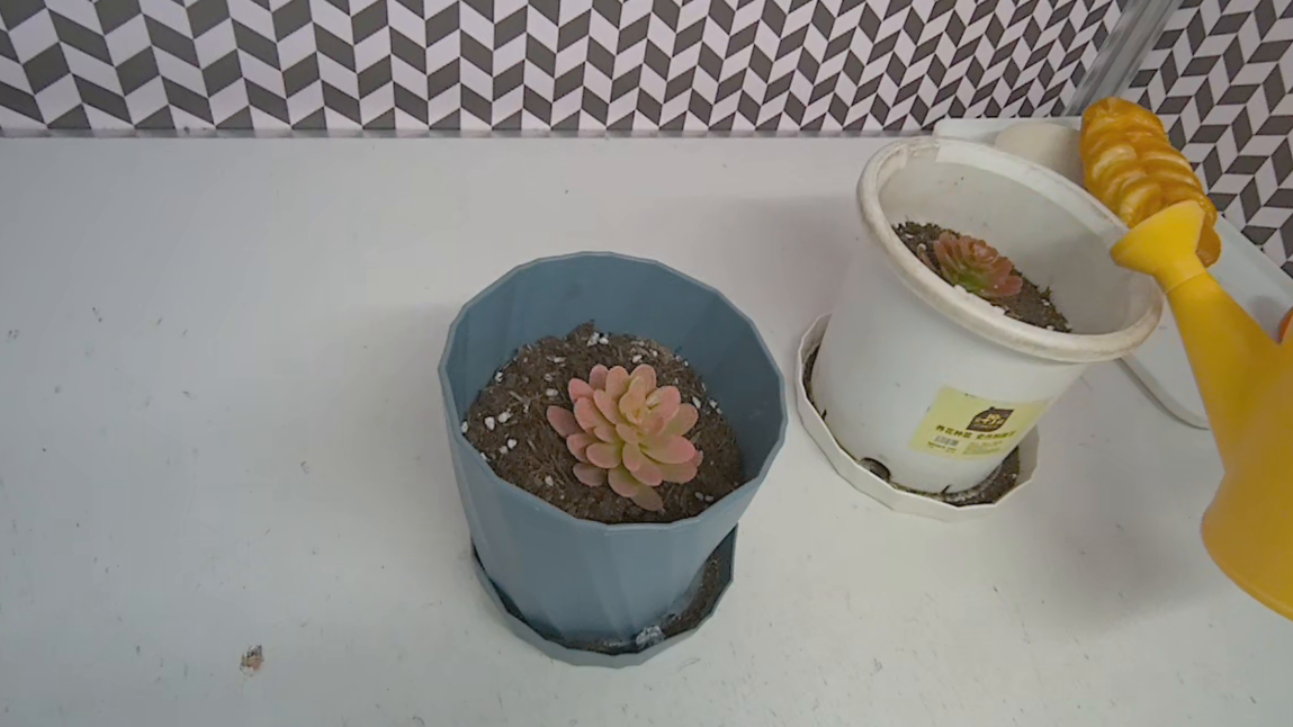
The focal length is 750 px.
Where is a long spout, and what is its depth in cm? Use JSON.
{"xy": [1230, 346], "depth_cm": 34.3}
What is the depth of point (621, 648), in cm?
36.1
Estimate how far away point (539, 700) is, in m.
0.34
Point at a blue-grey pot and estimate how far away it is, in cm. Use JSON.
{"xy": [592, 580], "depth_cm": 30.9}
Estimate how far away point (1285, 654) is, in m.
0.44
